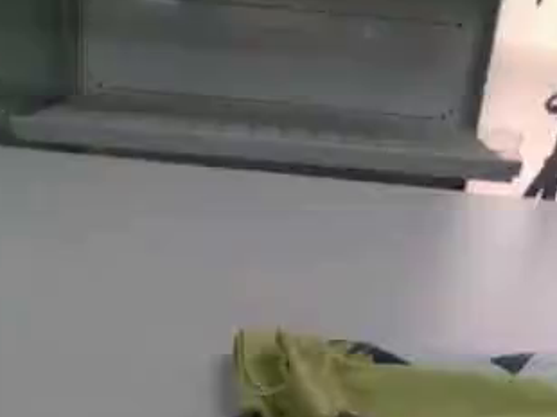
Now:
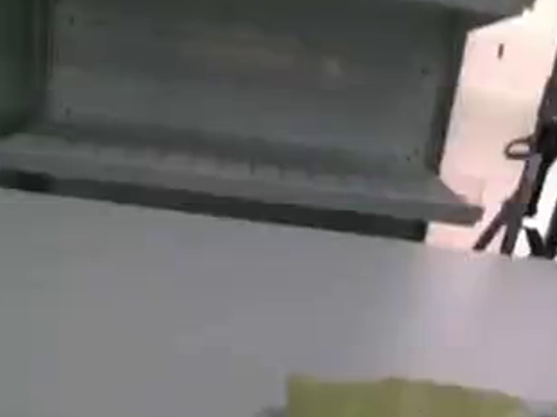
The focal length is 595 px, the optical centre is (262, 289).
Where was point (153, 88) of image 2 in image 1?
[182, 57]
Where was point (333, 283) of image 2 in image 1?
[359, 228]
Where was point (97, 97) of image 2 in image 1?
[127, 69]
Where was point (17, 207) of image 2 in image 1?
[44, 167]
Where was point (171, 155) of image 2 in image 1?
[201, 122]
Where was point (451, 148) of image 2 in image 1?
[489, 105]
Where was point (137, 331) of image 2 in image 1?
[158, 273]
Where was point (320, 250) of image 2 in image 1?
[347, 199]
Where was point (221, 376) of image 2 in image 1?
[241, 312]
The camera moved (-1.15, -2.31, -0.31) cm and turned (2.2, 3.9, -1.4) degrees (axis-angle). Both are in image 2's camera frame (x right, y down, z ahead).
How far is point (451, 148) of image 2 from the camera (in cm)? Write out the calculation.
Match in image 1: (489, 105)
Lens distortion: small
Without the rotation = (489, 105) rotated by (-2.2, -3.9, 1.4) degrees = (446, 139)
Disparity in y = 139 − 148 = -9 px, too small to triangulate
Estimated depth ≈ 141.9 cm
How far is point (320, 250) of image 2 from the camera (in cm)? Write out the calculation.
Match in image 1: (347, 199)
Lens distortion: small
Without the rotation = (347, 199) rotated by (-2.2, -3.9, 1.4) degrees = (308, 224)
Disparity in y = 224 − 250 = -26 px
Pixels from centre = 224 − 289 = -65 px
Depth = (focal length × move down − pixels from centre × move ahead) / disparity = (595 × (-2.31) − (-65) × (-0.31)) / (-26) = (-1374.45 − 20.15) / (-26) = -1394.6 / (-26) = 53.6 cm
